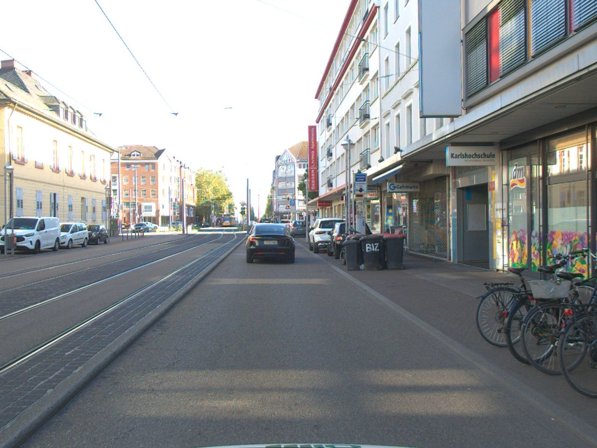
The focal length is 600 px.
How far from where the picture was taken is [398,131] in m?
30.2

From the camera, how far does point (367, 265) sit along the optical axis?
19.1 m

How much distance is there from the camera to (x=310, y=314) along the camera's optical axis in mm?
9991

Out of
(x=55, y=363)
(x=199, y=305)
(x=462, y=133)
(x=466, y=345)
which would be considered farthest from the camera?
(x=462, y=133)

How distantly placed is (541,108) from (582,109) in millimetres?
863

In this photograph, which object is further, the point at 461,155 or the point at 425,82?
the point at 425,82

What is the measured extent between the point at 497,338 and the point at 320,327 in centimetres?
246

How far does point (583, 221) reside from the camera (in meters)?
12.7

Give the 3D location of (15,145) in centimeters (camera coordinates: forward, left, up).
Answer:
(3908, 1863, 495)

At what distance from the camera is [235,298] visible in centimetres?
1211

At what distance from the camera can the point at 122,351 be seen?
22.4ft

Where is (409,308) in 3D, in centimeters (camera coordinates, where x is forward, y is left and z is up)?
(1064, -195, -142)

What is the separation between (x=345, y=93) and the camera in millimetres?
49176

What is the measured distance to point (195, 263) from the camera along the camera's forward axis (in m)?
20.6

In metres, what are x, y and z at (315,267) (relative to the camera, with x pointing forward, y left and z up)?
(20.27, -0.56, -1.38)

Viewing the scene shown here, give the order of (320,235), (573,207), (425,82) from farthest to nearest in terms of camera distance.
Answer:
1. (320,235)
2. (425,82)
3. (573,207)

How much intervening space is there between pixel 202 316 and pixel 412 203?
18260 mm

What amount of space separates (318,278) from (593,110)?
25.4 feet

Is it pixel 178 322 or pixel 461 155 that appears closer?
pixel 178 322

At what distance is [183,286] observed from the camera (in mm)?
13521

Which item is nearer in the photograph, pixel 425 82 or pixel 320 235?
pixel 425 82

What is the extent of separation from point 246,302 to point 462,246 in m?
11.2

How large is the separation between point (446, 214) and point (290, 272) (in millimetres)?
6728
